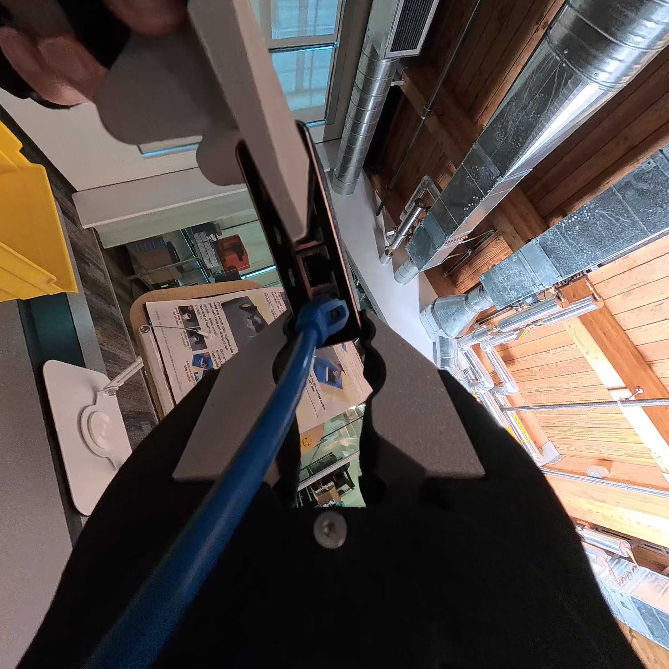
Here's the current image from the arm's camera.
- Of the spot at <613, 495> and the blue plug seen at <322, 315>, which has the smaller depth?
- the blue plug seen at <322, 315>
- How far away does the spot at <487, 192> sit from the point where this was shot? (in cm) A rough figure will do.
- 184 cm
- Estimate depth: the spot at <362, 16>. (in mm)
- 2508 mm
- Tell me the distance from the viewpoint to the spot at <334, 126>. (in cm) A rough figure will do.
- 341 cm
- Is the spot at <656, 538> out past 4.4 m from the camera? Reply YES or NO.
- NO
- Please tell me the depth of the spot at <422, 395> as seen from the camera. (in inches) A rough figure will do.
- 3 in
